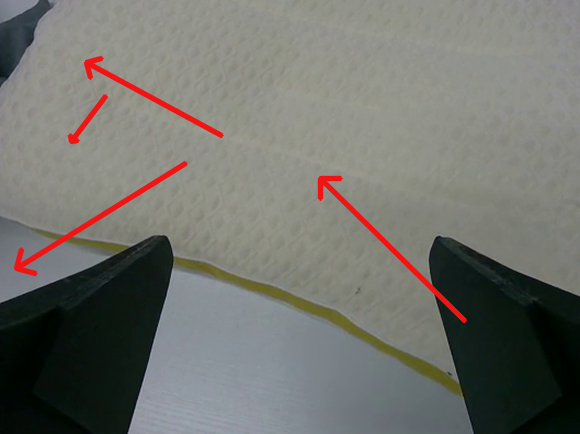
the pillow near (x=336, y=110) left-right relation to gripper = right
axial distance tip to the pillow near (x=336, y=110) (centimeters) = 17.9
